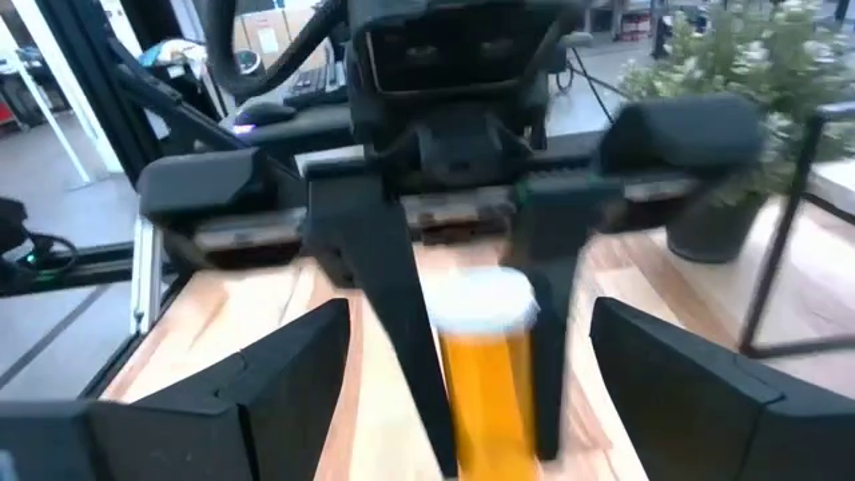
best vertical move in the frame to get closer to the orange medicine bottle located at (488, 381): down
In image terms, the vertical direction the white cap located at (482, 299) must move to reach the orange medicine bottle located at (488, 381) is down.
